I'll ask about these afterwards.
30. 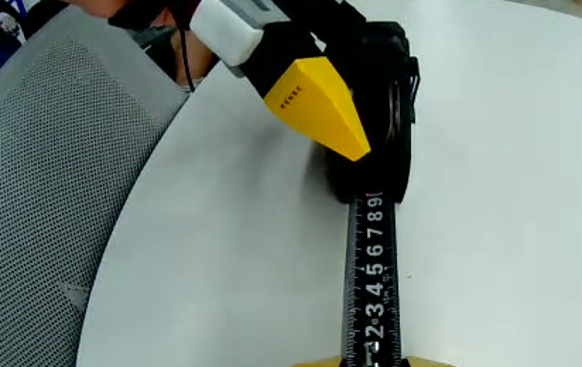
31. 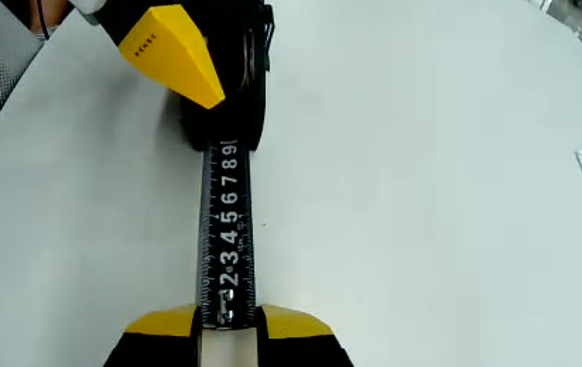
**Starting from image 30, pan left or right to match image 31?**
right

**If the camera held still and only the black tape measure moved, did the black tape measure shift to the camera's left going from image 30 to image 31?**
yes

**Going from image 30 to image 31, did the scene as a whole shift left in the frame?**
yes

